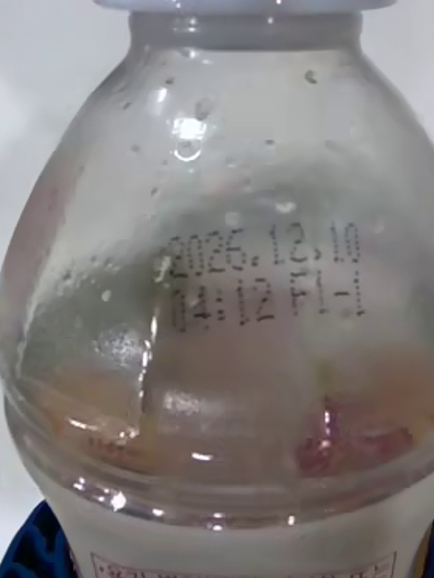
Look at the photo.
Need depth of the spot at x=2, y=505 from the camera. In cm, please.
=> Approx. 49.6 centimetres
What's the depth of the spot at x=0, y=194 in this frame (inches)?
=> Approx. 23.8 inches
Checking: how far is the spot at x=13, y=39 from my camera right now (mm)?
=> Approx. 671 millimetres
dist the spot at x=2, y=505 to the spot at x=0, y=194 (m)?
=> Approx. 0.290 metres
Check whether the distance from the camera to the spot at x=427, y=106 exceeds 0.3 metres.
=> Yes
